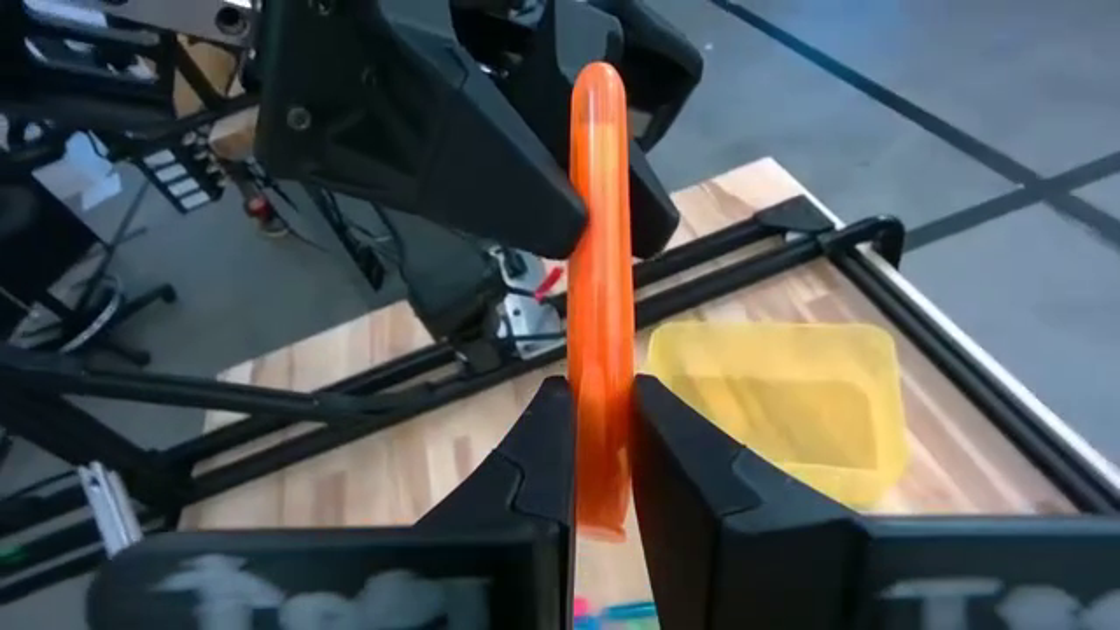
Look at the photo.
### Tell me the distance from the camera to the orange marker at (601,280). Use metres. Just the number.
0.104

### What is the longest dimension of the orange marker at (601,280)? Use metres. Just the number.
0.087

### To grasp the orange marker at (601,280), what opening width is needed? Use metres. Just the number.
0.012

